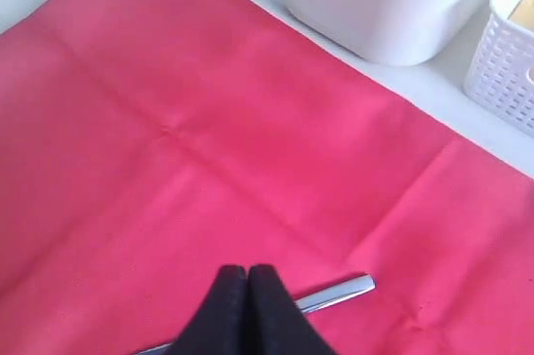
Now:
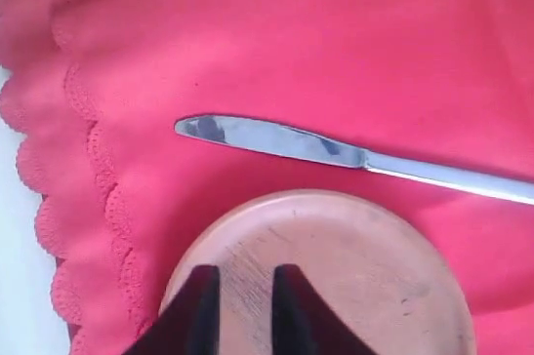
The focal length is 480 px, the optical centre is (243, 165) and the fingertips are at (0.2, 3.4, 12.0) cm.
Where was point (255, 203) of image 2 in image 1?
out of view
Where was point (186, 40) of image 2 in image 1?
[43, 327]
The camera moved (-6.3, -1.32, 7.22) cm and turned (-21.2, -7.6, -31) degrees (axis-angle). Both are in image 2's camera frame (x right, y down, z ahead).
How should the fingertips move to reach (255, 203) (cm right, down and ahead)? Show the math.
Same point in image 1: out of view, so can't triangulate
Depth ~ 23.5 cm
Right of the camera = (x - centre x) * depth / focal length = (255 - 243) * 23.5 / 480 = 0.6 cm
Down from the camera = (y - centre y) * depth / focal length = (203 - 165) * 23.5 / 480 = 1.9 cm
Offset = (right, down, depth) - fingertips = (0.6, 1.9, 23.5) - (0.2, 3.4, 12.0) = (0.4, -1.5, 11.5) cm
Between the fingers? no
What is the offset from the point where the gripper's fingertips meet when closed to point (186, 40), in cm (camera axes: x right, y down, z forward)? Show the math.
Same point in image 1: (43, 327)
Lens distortion: small
With the camera's turn undone = (43, 327) rotated by (21.2, 7.6, 31) degrees = (109, 48)
Disparity in x = 109 - 186 = -77 px
Pixels from centre = 109 - 243 = -134 px
Depth = (focal length * move right - pixels from centre * move ahead) / disparity = (480 * (-6.3) - (-134) * 7.22) / (-77) = (-3024 - (-967.48)) / (-77) = -2056.52 / (-77) = 26.7 cm
Right of the camera = (x - centre x) * depth / focal length = (186 - 243) * 26.7 / 480 = -3.2 cm
Down from the camera = (y - centre y) * depth / focal length = (40 - 165) * 26.7 / 480 = -7.0 cm
Offset = (right, down, depth) - fingertips = (-3.2, -7.0, 26.7) - (0.2, 3.4, 12.0) = (-3.4, -10.4, 14.7) cm
Between the fingers? no
